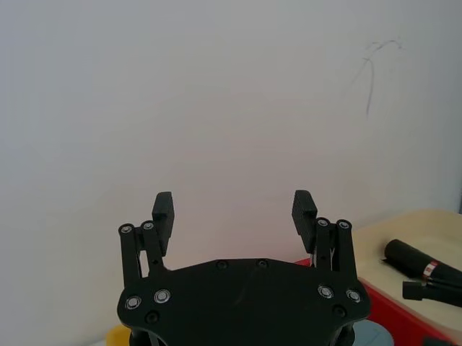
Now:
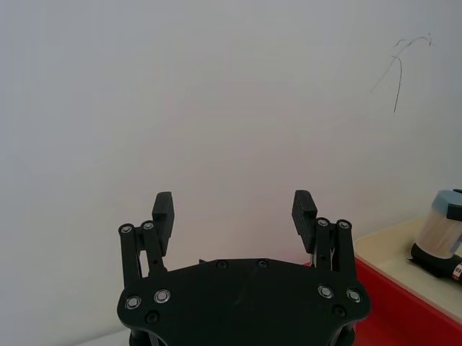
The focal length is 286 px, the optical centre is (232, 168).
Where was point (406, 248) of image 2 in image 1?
[379, 248]
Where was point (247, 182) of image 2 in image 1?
[220, 186]
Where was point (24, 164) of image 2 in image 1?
out of view
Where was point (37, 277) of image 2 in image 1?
out of view
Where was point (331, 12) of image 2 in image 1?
[303, 12]
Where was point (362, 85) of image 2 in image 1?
[335, 87]
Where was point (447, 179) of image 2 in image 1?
[419, 180]
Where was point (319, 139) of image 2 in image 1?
[293, 141]
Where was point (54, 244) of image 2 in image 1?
out of view
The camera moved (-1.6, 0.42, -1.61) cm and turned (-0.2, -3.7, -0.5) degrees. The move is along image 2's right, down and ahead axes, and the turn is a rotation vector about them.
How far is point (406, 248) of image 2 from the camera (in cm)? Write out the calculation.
In image 1: (379, 248)
Lens distortion: small
With the camera's turn undone = (379, 248) rotated by (0.2, 3.7, 0.5) degrees = (402, 251)
Parallax in x = 402 − 406 = -4 px, too small to triangulate
Depth by eye ≈ 62.4 cm
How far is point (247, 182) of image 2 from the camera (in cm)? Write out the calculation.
In image 1: (220, 186)
Lens distortion: small
With the camera's turn undone = (220, 186) rotated by (0.2, 3.7, 0.5) degrees = (238, 185)
Parallax in x = 238 − 247 = -9 px, too small to triangulate
Depth by eye ≈ 47.8 cm
